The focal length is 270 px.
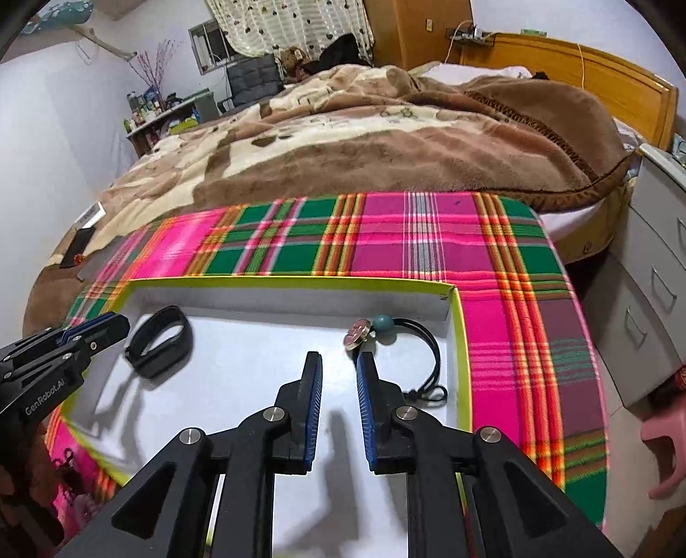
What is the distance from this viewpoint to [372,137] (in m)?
0.561

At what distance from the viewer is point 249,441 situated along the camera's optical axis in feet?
0.203

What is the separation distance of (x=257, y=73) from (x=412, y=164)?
2.186 metres

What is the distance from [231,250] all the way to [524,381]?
272mm

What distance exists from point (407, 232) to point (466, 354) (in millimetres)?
140

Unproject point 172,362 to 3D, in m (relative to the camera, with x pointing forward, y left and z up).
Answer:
(0.171, 0.129, -0.061)

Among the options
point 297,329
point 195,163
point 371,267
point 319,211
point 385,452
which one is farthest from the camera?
point 195,163

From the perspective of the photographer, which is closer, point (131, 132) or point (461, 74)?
point (461, 74)

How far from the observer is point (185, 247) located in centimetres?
28.5

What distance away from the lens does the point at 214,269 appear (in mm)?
244

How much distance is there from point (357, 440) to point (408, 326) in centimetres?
7.4

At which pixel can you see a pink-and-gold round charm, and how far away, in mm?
[359,333], 159 mm

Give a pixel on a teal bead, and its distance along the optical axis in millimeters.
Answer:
(383, 324), 160 millimeters

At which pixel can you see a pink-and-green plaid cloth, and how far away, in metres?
[428,243], 0.219 metres

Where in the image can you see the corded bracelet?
[422,350]

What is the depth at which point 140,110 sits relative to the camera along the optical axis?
159.9 cm

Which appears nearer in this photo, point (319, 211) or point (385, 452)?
point (385, 452)

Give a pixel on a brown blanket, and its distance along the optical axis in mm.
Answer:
(384, 141), 537 mm

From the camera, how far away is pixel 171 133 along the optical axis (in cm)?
167.6

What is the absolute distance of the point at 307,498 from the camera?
0.105 m

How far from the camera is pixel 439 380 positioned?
0.140m

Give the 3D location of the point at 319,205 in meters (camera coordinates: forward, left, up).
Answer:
(0.285, 0.025, 0.078)
